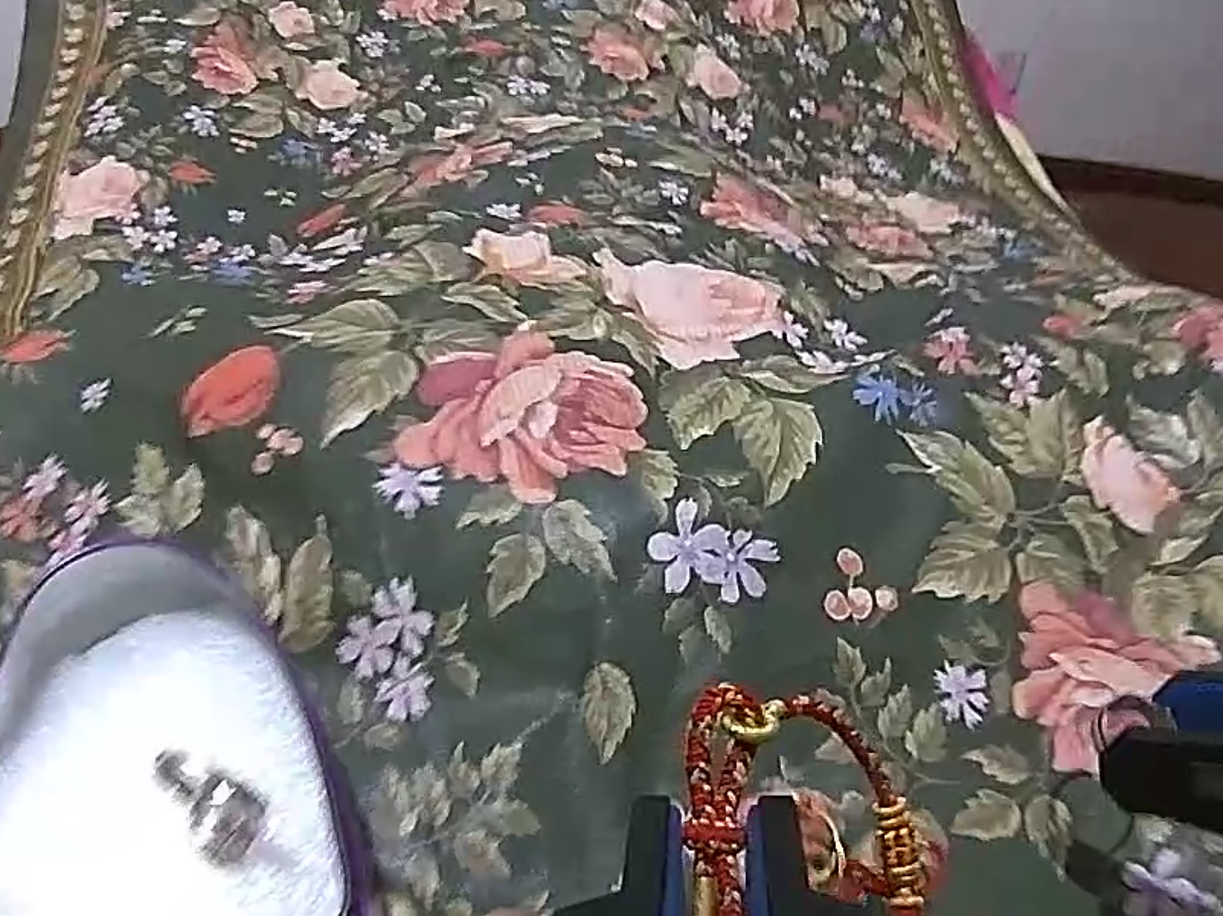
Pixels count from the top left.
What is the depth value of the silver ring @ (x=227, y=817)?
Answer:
around 14.1 cm
